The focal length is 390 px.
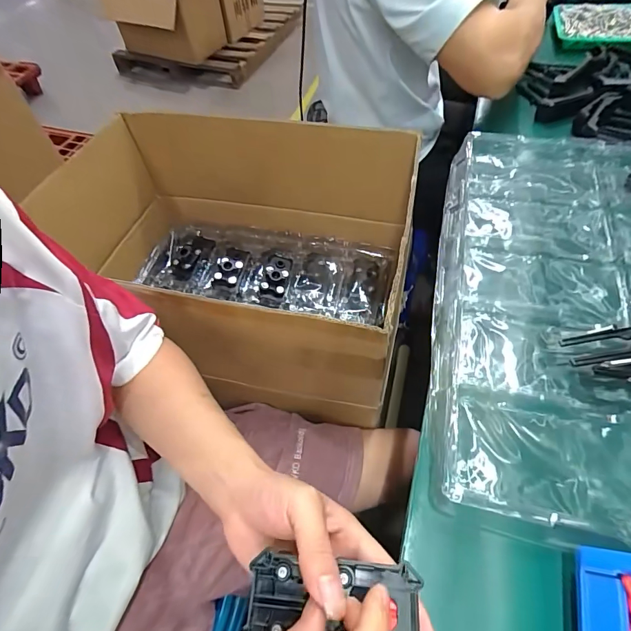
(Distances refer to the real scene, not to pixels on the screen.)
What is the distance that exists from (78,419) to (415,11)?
670mm

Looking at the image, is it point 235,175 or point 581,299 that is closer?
point 581,299

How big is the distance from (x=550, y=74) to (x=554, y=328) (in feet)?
1.79

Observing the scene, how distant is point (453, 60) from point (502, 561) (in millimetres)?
625

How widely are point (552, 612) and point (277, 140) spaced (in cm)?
71.8

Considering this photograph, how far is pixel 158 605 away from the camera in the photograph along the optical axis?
40.4cm

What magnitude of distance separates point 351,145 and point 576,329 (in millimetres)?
444

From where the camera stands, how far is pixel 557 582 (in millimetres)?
292

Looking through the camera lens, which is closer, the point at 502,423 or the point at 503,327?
the point at 502,423

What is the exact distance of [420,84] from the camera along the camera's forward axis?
0.76m

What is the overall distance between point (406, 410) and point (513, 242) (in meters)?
0.67

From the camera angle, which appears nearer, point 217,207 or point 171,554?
point 171,554

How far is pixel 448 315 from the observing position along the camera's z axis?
1.307ft

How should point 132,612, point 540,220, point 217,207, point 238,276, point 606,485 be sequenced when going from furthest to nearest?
point 217,207
point 238,276
point 540,220
point 132,612
point 606,485

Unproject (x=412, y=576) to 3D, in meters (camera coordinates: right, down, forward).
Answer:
(0.060, 0.162, 0.240)

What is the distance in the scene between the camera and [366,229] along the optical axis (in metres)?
0.80

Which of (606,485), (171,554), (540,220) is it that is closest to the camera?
(606,485)

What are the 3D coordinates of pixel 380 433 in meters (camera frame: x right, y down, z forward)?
(0.103, 0.188, 0.615)

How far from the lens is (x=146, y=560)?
1.309 ft

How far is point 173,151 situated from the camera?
2.524 feet

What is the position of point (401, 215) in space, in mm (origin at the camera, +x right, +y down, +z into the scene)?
(167, -194, 749)

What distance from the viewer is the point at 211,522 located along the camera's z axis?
0.47m

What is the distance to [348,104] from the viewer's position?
837mm
